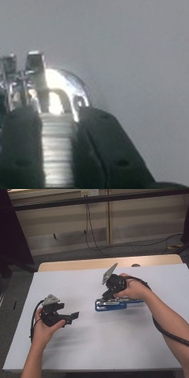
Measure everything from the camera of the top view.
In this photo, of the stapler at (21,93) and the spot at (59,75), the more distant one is the spot at (59,75).
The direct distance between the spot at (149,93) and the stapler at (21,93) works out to seventy-nine millimetres.
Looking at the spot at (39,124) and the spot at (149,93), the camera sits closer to the spot at (39,124).
